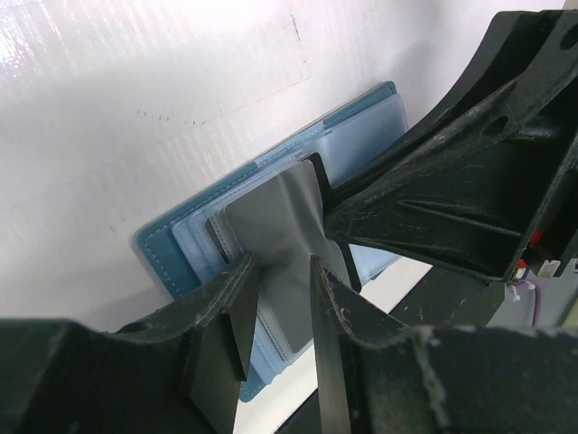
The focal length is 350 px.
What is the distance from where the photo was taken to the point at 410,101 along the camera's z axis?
21.5cm

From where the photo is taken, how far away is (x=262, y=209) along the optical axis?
0.505 ft

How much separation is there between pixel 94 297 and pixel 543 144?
17.1 cm

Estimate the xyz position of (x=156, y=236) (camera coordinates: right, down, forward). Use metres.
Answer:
(-0.051, 0.006, 0.132)

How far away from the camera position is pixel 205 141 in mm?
138

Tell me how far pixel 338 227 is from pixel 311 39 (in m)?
0.087

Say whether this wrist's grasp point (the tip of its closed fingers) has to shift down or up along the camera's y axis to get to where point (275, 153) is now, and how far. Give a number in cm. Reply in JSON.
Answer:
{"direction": "up", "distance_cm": 4.5}

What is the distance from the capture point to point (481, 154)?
13.8cm

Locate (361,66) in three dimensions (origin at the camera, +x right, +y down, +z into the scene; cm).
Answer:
(3.6, -8.0, 18.3)

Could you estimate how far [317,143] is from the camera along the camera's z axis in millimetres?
165

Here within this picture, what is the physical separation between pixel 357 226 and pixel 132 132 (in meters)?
0.100

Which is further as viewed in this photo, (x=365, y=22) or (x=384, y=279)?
(x=384, y=279)

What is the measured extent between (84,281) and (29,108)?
5.7 cm

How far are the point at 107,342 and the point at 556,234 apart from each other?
16.3 cm

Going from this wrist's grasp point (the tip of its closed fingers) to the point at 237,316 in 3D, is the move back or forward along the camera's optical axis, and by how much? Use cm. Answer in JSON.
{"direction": "back", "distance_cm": 4.9}

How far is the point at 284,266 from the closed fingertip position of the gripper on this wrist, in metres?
0.016

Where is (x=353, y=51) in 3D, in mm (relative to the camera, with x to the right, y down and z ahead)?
(31, -85, 178)

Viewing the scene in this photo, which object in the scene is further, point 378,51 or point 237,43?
point 378,51

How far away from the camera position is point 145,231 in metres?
0.129

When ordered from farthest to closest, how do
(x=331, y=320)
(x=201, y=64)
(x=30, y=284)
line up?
1. (x=201, y=64)
2. (x=30, y=284)
3. (x=331, y=320)

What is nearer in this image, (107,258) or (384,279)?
(107,258)

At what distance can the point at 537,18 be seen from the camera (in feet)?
0.462

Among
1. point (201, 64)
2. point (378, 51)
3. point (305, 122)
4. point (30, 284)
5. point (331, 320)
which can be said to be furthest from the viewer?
point (378, 51)

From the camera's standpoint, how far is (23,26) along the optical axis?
0.097m

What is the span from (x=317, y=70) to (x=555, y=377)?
0.159 m

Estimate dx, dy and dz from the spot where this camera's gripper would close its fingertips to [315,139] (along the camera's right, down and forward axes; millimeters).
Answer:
(15, -54, 15)

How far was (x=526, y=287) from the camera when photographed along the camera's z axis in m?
0.435
